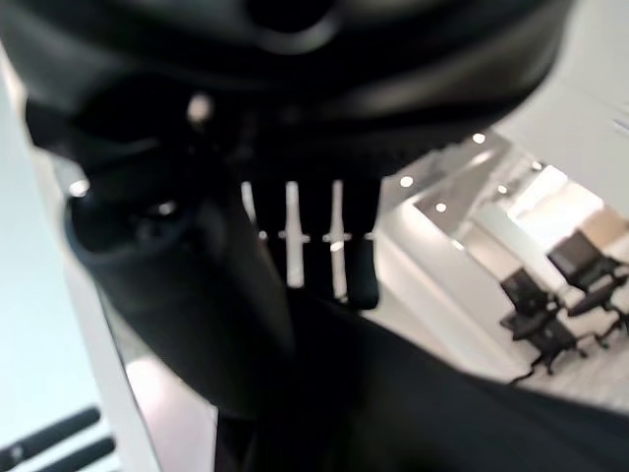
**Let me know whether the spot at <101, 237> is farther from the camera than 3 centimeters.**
yep

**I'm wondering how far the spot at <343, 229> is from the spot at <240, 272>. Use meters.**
0.062 meters

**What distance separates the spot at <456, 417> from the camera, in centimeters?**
6.7 centimeters

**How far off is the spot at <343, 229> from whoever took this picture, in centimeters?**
11.8 centimeters

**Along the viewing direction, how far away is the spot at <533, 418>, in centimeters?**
6.1 centimeters

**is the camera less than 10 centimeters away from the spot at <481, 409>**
yep

